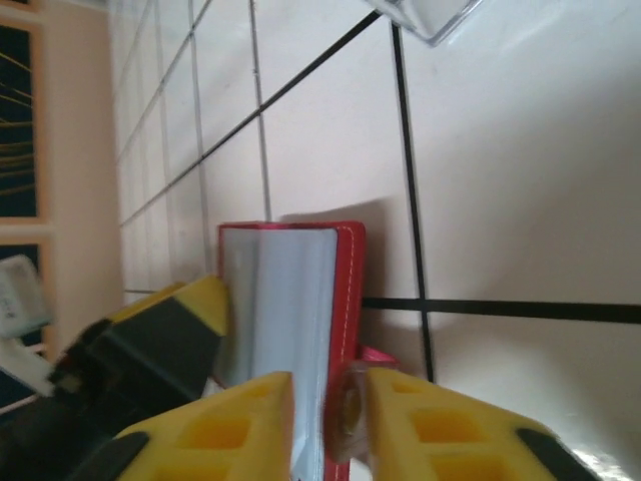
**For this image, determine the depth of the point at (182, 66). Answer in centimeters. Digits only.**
32.2

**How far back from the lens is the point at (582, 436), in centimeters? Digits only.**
8.7

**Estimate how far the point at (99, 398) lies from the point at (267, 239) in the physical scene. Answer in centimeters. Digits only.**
12.3

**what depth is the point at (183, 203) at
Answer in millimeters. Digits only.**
336

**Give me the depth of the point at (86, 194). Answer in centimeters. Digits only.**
65.6

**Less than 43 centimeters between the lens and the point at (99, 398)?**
yes

